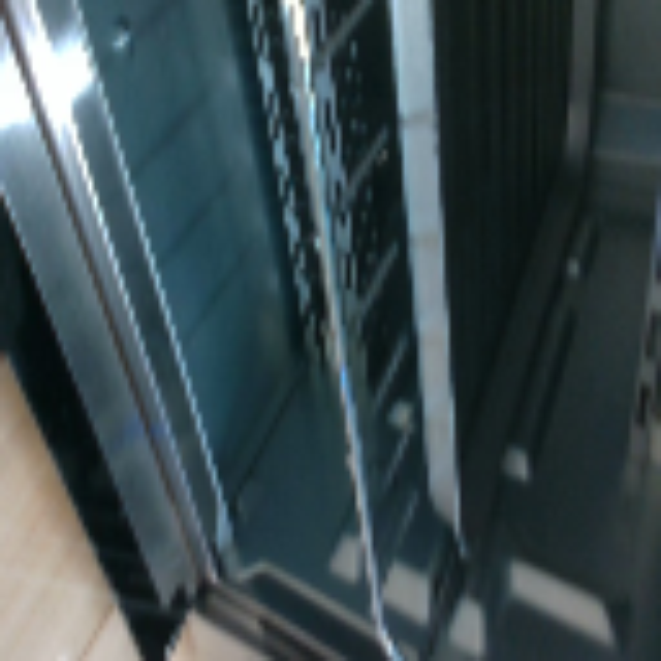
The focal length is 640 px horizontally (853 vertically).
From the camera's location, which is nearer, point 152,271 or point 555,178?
point 152,271

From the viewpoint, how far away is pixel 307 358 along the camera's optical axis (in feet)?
0.931

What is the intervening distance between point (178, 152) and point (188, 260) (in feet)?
0.088

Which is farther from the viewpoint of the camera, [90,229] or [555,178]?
[555,178]

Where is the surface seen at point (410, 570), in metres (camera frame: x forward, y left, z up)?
(0.217, -0.027, -0.062)

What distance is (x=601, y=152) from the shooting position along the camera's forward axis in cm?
32.8

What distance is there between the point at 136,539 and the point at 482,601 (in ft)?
0.379

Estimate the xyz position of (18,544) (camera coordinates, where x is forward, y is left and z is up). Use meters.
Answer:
(0.201, 0.098, -0.051)

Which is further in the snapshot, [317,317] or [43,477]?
[317,317]

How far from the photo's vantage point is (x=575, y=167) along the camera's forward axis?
1.064ft

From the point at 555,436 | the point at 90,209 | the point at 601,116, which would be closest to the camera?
the point at 90,209

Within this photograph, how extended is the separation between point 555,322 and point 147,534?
17.7cm

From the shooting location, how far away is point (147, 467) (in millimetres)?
211

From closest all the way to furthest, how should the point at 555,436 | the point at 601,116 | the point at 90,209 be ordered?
the point at 90,209 → the point at 555,436 → the point at 601,116

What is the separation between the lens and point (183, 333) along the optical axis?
0.214 m

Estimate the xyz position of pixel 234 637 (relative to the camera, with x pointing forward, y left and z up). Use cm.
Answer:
(23.3, 3.5, -8.4)

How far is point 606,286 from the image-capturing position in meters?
0.286

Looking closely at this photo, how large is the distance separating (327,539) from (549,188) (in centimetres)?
16.9

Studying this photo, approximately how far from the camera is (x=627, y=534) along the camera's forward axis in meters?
0.220

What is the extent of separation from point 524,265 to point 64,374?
0.190 meters

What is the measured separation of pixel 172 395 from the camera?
0.690 feet

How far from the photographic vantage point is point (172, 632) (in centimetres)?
23.1
